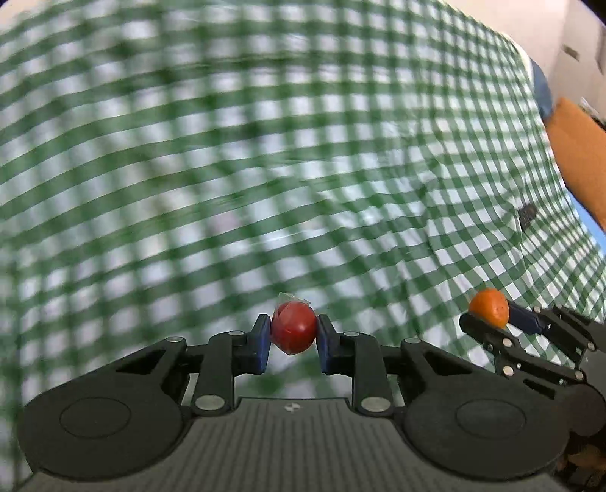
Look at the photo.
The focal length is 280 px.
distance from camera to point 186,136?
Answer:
0.395 meters
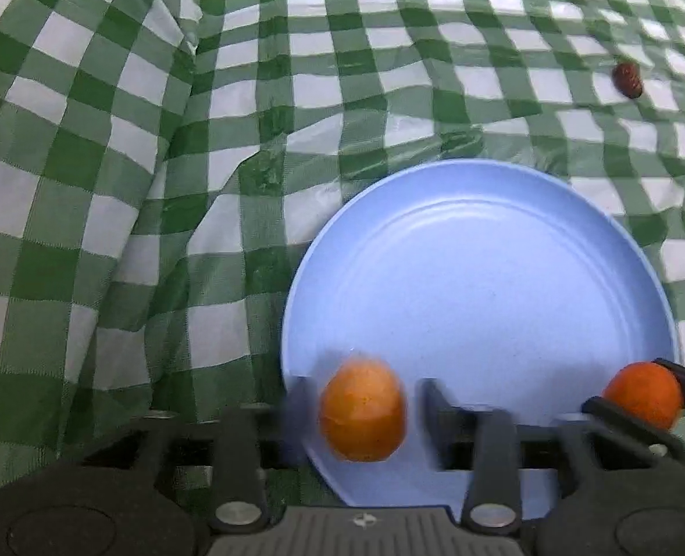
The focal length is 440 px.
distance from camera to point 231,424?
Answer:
0.090 meters
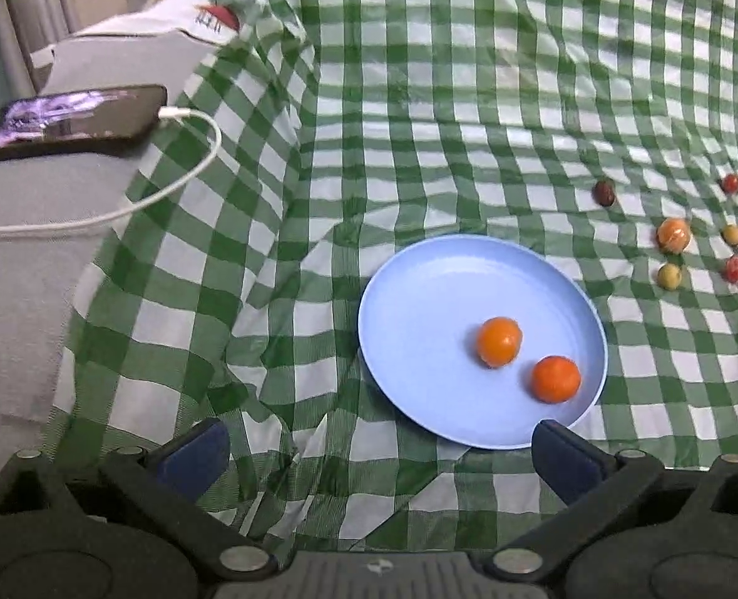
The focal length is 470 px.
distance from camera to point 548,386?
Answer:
0.321 meters
